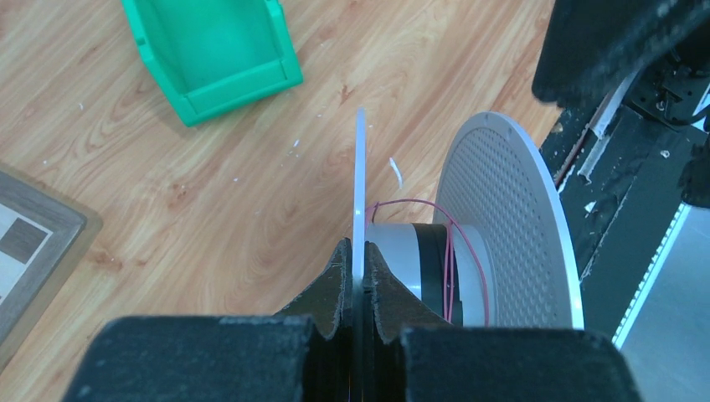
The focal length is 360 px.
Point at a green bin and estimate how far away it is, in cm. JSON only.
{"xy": [215, 48], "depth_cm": 38.1}
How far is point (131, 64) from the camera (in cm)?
37.3
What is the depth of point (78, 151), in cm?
35.3
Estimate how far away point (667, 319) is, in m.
0.36
